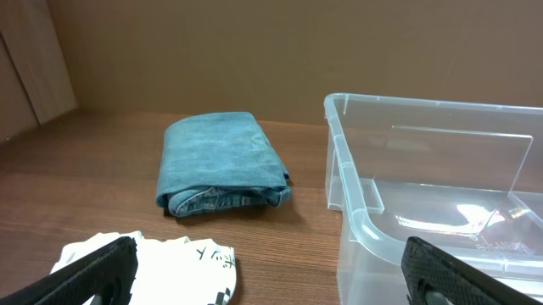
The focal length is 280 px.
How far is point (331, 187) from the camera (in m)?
0.35
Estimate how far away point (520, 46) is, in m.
0.50
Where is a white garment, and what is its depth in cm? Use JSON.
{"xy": [185, 274], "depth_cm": 24.2}
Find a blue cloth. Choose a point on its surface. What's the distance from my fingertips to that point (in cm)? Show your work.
Where the fingertips would meet: pixel (269, 250), depth ≈ 9.5 cm
Blue cloth: pixel (223, 170), depth ≈ 35.7 cm
Forward = object depth - fingertip depth = 35.7 - 9.5 = 26.2 cm
Right of the fingertips ≈ -6.2 cm
Down from the fingertips ≈ -1.1 cm
Total distance = √(forward² + right² + down²) = √(26.2² + (-6.2)² + (-1.1)²) = 26.9 cm
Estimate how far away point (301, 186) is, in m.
0.41
